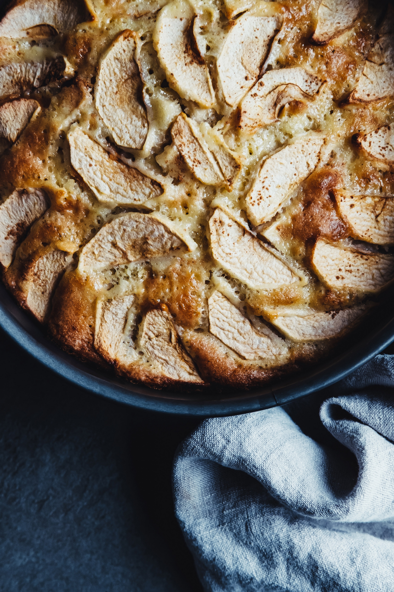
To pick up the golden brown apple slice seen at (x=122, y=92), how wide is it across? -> 25 mm.
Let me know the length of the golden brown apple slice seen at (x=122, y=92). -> 60 mm.
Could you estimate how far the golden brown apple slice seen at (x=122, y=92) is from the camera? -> 335 mm.
